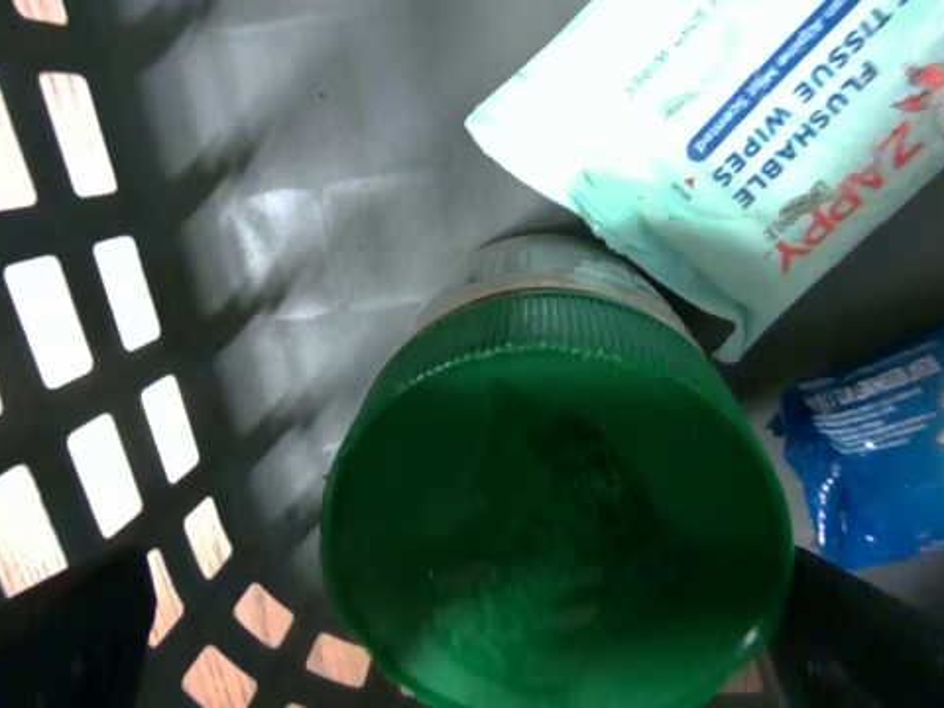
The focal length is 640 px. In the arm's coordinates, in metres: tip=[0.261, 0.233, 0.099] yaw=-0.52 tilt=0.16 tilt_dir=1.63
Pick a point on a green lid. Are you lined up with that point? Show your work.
Green lid: pixel (559, 547)
Where the gripper would land: (446, 581)
Offset right in the picture: about 0.016 m
Offset up in the picture: about 0.009 m
Picture right, in the arm's axes = (cos(yaw), sin(yaw)) = (cos(-0.52), sin(-0.52)) = (0.868, -0.497)
Picture up, in the arm's axes = (-sin(yaw), cos(yaw)) = (0.497, 0.868)
Move = offset right * picture right + offset up * picture up = 0.016 * (0.868, -0.497) + 0.009 * (0.497, 0.868) = (0.018, 0.000) m
Target = tip + move = (0.261, 0.233) + (0.018, 0.000) = (0.279, 0.233) m
Distance to move = sqrt(0.018^2 + 0.000^2) = 0.018 m
Lined up (within 0.02 m)? 0.018 < 0.02, so yes
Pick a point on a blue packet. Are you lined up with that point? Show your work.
Blue packet: pixel (931, 435)
Where the gripper would land: (446, 581)
Offset right in the picture: about 0.100 m
Offset up in the picture: about 0.005 m
Picture right, in the arm's axes = (cos(yaw), sin(yaw)) = (cos(-0.52), sin(-0.52)) = (0.868, -0.497)
Picture up, in the arm's axes = (-sin(yaw), cos(yaw)) = (0.497, 0.868)
Move = offset right * picture right + offset up * picture up = 0.100 * (0.868, -0.497) + 0.005 * (0.497, 0.868) = (0.089, -0.045) m
Target = tip + move = (0.261, 0.233) + (0.089, -0.045) = (0.350, 0.188) m
Distance to move = sqrt(0.089^2 + (-0.045)^2) = 0.100 m
Lined up (within 0.02 m)? 0.100 >= 0.02, so no
